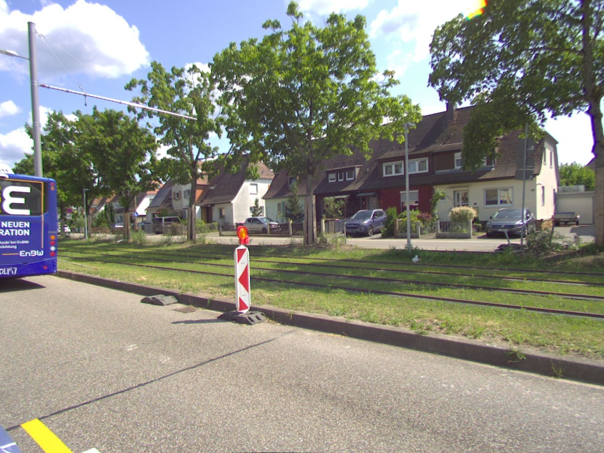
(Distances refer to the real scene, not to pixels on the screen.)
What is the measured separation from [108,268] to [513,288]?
1261 cm

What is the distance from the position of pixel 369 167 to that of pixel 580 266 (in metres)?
23.3

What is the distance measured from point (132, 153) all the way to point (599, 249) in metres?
27.4

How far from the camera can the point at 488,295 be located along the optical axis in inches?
289

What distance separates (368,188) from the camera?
31239mm

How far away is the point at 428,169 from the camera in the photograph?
2904 centimetres

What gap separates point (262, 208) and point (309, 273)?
117ft

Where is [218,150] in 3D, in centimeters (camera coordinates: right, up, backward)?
(-661, 581, -2918)

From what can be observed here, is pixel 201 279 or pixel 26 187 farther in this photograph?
pixel 201 279

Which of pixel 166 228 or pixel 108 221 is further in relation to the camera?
pixel 108 221

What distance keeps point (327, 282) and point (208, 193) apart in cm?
4094

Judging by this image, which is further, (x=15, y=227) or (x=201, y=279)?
(x=201, y=279)

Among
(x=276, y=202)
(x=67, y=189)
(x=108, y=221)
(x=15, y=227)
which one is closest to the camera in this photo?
(x=15, y=227)

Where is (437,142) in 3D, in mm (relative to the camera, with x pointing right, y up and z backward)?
(10629, 6433, -30456)

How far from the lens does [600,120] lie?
11.6m

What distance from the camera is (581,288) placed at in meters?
7.87

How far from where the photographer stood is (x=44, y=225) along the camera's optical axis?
346 inches

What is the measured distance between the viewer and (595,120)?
1165 centimetres

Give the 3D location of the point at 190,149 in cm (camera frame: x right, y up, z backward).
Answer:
(-865, 577, -2856)

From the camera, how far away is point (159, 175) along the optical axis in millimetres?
27624

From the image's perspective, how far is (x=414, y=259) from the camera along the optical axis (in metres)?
12.6

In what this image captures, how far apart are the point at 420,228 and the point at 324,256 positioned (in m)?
9.56

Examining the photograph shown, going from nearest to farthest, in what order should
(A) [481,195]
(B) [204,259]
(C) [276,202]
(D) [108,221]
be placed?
(B) [204,259] → (A) [481,195] → (C) [276,202] → (D) [108,221]
